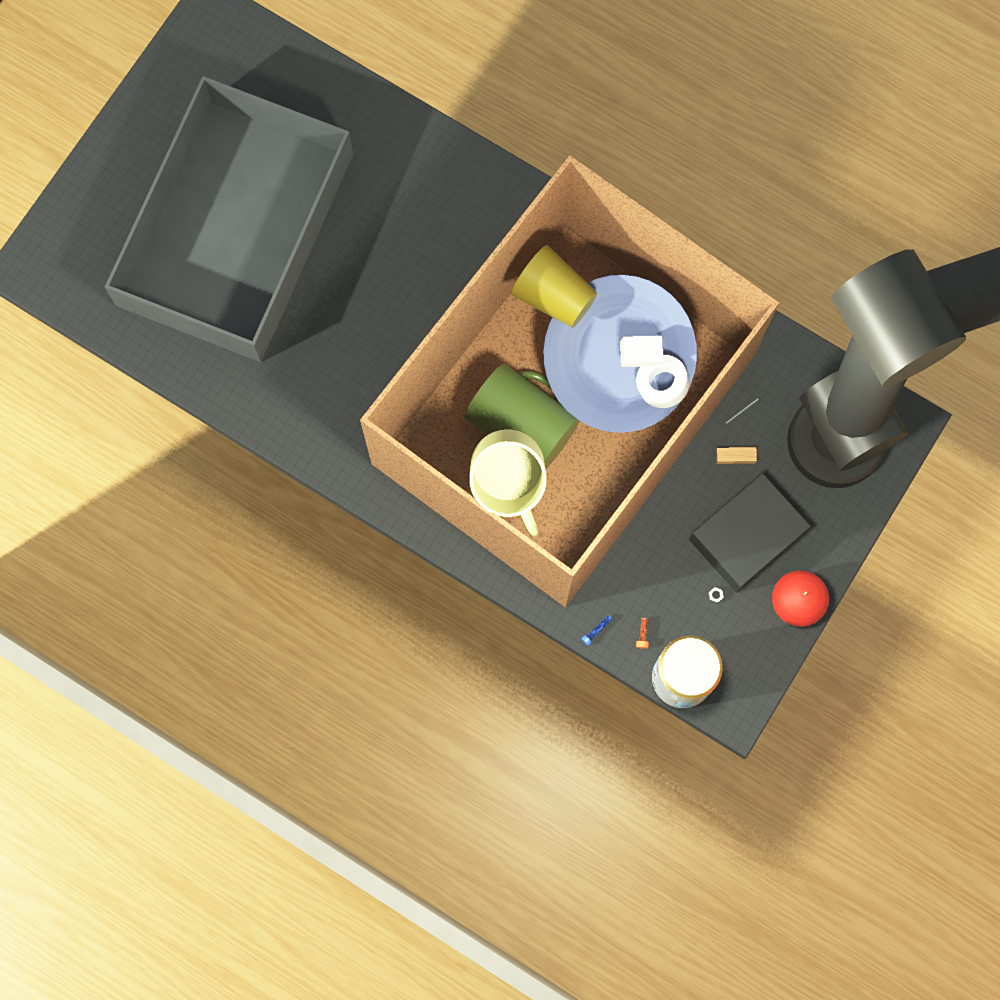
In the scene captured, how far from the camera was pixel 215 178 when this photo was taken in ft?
8.24

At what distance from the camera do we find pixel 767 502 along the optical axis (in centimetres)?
238.3

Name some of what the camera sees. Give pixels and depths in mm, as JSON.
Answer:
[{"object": "bolt", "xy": [596, 631], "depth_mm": 2386}, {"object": "can", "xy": [687, 671], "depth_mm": 2274}]

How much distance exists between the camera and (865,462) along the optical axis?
7.890ft

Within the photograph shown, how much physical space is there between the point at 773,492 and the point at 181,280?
79.1cm

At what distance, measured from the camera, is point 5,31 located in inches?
127.83

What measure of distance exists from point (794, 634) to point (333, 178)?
2.651 ft

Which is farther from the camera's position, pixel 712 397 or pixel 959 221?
pixel 959 221

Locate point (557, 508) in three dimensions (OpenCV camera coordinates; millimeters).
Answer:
(71, 11, 2424)

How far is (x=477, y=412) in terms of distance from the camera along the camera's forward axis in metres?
2.38

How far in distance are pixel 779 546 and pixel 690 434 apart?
0.17 metres

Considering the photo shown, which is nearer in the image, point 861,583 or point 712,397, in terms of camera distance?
point 712,397

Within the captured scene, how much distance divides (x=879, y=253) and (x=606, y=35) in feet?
1.90

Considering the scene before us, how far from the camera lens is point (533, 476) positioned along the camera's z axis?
2.27 meters

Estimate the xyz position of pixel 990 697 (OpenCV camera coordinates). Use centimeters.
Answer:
(75.6, 30.5, 302.0)

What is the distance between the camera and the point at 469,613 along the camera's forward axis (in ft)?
9.99

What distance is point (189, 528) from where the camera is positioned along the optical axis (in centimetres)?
307.1

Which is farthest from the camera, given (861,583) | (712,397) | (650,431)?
(861,583)
